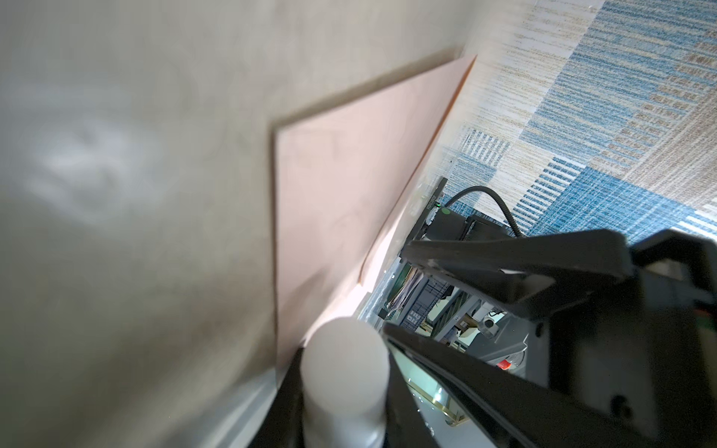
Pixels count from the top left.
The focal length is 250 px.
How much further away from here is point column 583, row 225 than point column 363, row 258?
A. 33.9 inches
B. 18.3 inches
B
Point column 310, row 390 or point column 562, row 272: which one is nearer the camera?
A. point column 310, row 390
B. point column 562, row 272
A
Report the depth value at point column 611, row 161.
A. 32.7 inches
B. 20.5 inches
B
